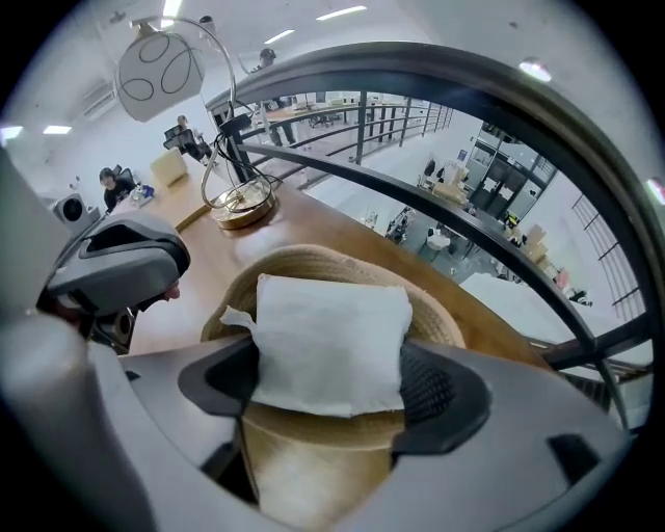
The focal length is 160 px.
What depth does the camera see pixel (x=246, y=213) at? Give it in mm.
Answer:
299 millimetres from the camera.
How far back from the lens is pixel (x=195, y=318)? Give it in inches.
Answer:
8.3 inches or so.
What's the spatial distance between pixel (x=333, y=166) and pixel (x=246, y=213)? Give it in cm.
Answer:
approx 23.3 centimetres
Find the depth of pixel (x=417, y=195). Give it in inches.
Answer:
That's 10.4 inches.
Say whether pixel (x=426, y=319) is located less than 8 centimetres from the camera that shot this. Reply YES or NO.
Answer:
NO
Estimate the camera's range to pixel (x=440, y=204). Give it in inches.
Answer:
Roughly 9.8 inches.
